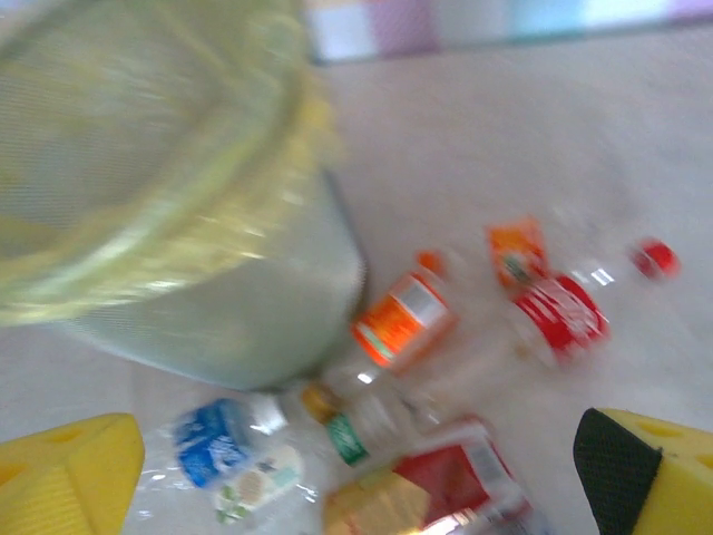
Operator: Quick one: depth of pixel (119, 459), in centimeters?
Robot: Around 8.5 cm.
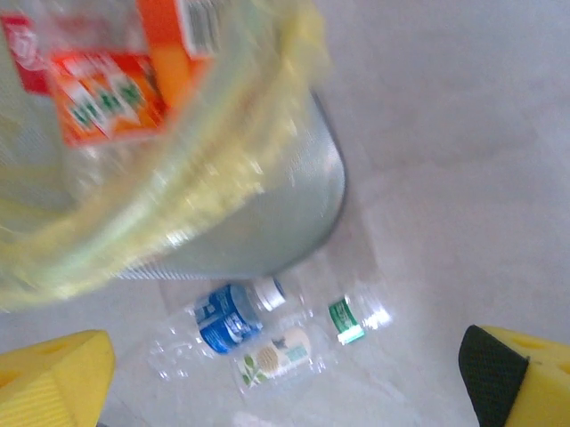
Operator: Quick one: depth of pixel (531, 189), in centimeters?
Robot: Around 32.3 cm.
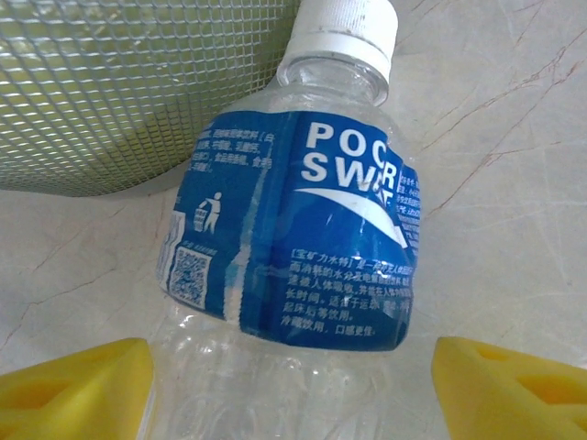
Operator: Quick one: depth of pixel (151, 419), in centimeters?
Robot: Around 15.0 cm.
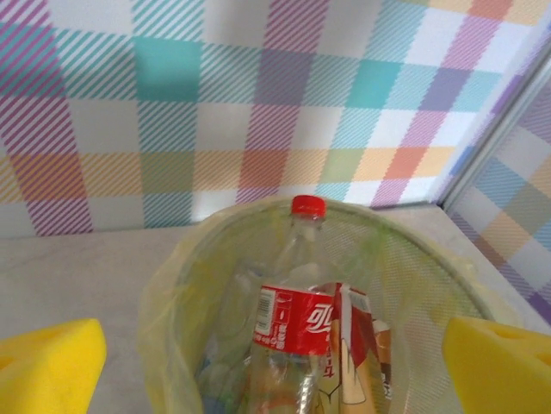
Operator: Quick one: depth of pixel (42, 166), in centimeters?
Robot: Around 49.9 cm.
